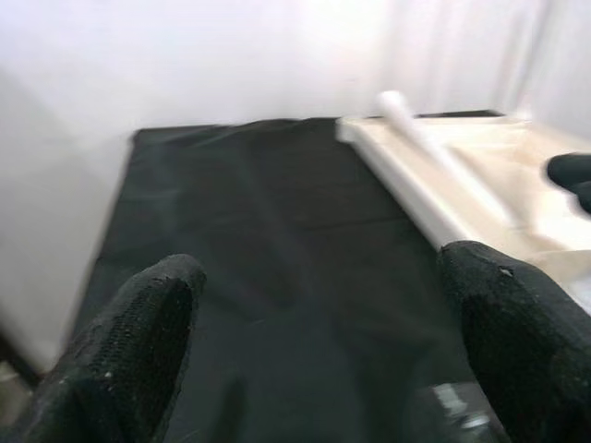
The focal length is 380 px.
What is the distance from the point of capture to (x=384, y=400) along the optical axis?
0.21 m

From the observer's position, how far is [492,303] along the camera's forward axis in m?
0.07

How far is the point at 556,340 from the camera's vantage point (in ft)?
0.20

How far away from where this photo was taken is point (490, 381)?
0.08 metres

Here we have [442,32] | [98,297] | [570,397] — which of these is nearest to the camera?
[570,397]

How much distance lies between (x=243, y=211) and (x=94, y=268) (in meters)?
0.15

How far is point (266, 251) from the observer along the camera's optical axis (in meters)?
0.34

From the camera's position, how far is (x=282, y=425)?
0.669 feet

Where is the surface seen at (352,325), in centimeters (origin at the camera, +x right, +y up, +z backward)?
(3.8, -7.4, -26.5)

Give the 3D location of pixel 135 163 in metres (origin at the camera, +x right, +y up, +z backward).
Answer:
(-0.221, 0.077, -0.506)

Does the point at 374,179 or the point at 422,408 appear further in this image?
the point at 374,179

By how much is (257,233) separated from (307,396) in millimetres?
176

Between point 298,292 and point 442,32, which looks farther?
point 442,32

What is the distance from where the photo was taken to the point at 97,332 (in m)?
0.07

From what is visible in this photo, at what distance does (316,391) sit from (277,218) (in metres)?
0.20

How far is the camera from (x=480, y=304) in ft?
0.26

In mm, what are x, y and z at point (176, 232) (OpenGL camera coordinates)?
(-118, -11, -363)

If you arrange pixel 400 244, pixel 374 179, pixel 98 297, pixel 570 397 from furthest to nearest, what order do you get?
pixel 374 179
pixel 400 244
pixel 98 297
pixel 570 397

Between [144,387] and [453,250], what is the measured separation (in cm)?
7.6

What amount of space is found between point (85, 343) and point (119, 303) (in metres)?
0.01

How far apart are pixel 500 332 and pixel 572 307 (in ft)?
0.04

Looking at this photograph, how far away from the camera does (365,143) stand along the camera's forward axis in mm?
539

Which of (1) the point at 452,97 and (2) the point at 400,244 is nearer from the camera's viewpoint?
(2) the point at 400,244
